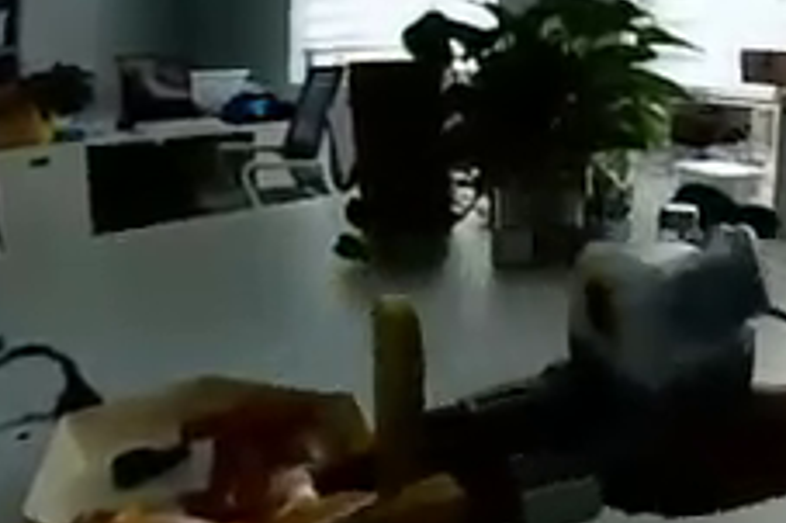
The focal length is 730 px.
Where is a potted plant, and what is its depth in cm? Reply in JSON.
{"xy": [555, 91], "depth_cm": 89.0}
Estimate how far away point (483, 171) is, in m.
0.907
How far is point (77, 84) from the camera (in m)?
2.677
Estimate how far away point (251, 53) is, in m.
4.334
